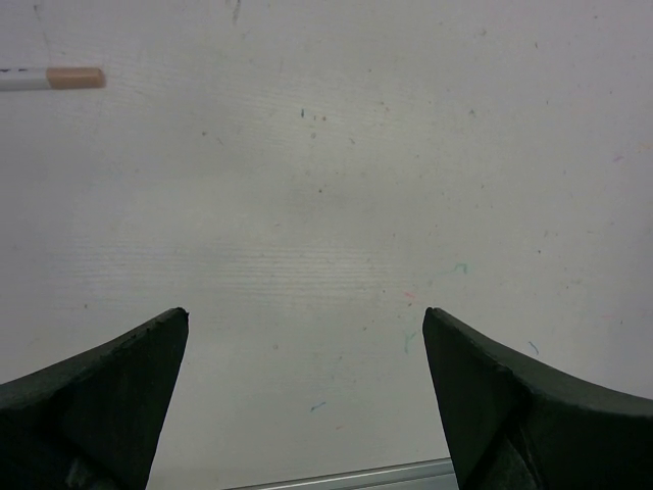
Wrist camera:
deeper of point (505,233) and point (367,198) = point (505,233)
farther one between point (102,99) and point (253,328) = point (253,328)
point (428,170) depth (from camera) (cm) = 36.3
viewer distance to point (481,291) (cm) = 41.4
point (294,368) z distance from camera (cm) = 36.8
point-to-point distance point (253,328)–point (481,291) (cm) = 23.5
